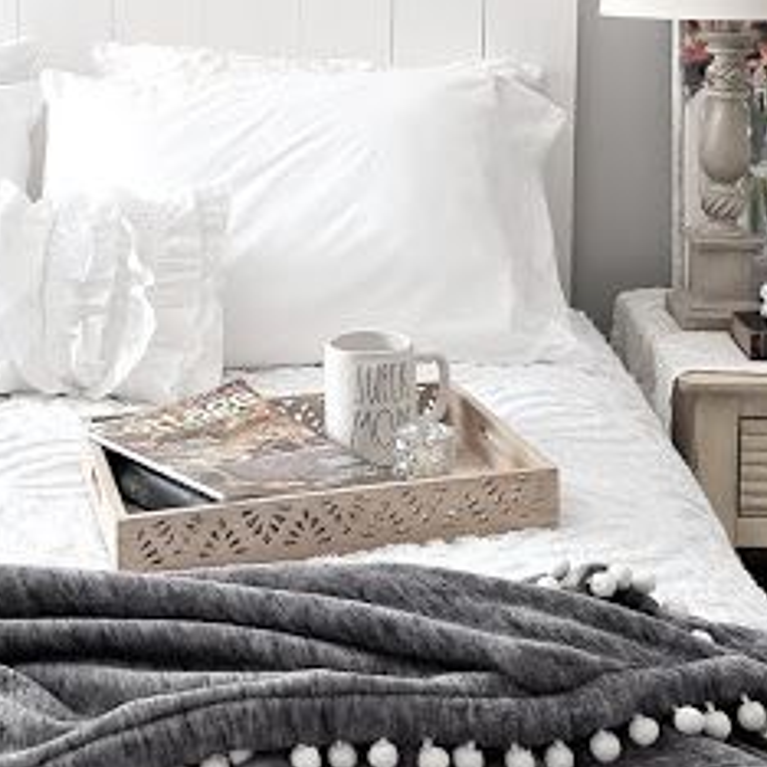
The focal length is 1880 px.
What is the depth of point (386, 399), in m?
1.88
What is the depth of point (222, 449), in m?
1.83
